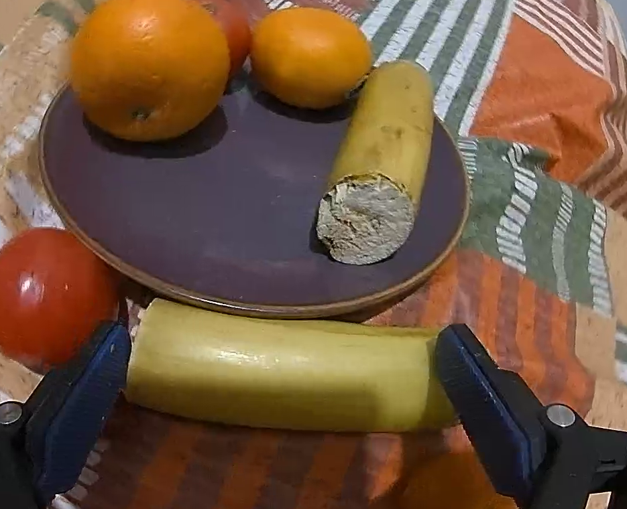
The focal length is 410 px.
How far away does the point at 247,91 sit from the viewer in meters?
0.204

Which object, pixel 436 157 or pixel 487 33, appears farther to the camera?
pixel 487 33

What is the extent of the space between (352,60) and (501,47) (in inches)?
6.86

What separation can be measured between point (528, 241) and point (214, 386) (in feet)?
0.550

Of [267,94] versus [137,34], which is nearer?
[137,34]

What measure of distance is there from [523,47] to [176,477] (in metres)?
0.363

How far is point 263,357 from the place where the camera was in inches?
4.34

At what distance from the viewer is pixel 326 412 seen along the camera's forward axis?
112 millimetres

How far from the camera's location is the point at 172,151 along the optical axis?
168mm

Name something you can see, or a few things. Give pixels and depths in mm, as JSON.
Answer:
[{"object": "whole banana", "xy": [286, 377], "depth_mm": 110}, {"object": "purple plate", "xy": [225, 206], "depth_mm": 159}]

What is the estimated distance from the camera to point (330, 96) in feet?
0.626

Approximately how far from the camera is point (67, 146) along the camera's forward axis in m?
0.141

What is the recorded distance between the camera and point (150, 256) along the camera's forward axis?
0.126 meters

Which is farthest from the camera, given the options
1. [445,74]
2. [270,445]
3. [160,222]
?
[445,74]

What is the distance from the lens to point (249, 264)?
0.461ft

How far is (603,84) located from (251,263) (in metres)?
0.348

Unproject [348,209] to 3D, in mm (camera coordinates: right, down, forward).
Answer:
(12, -15, 136)

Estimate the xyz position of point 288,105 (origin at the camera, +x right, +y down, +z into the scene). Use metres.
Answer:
(-0.012, -0.076, 0.202)
